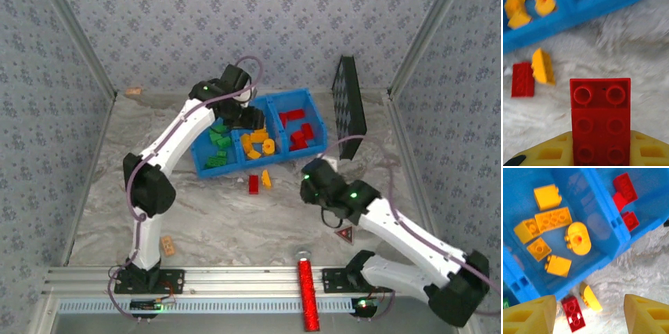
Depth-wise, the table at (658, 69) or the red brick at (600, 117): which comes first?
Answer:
The red brick.
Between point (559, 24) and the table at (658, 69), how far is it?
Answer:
17.9 cm.
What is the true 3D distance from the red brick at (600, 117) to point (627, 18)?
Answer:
24.0 cm.
